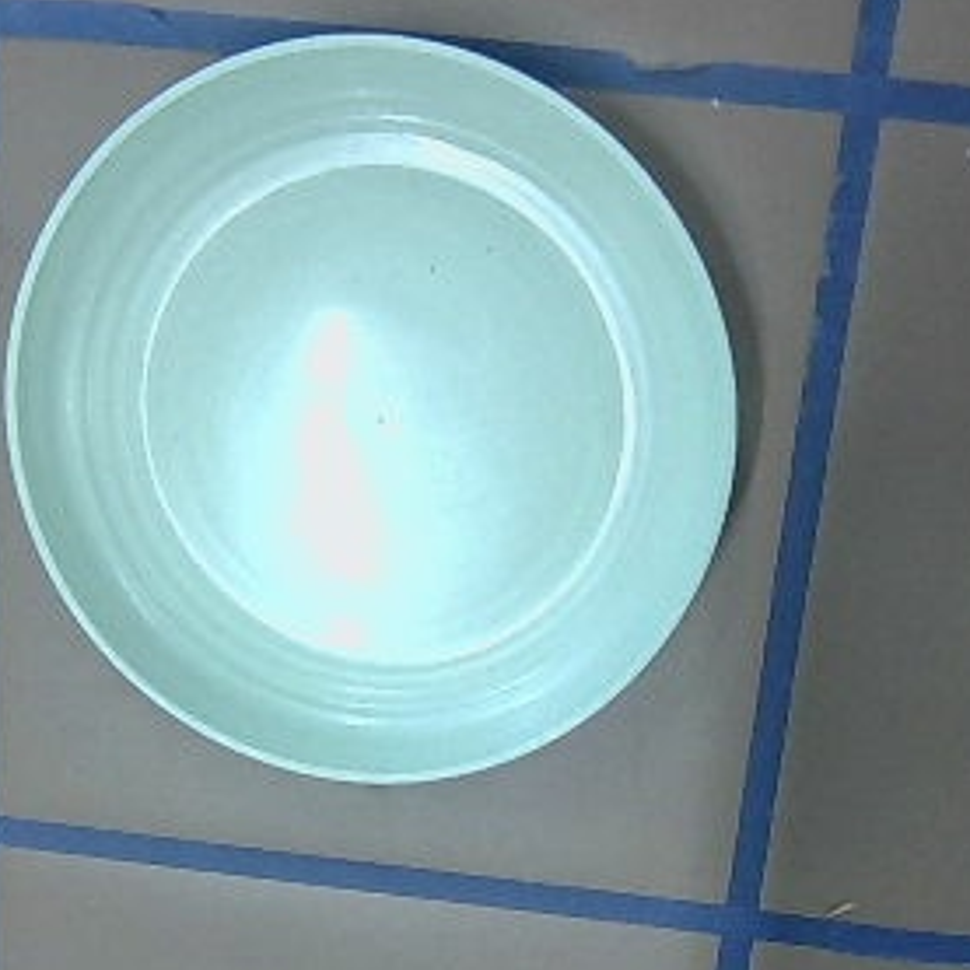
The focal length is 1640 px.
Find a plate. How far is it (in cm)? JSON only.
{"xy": [369, 362], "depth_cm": 44.7}
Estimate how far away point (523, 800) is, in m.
0.489
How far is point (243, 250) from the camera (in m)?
0.439
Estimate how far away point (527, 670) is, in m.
0.459
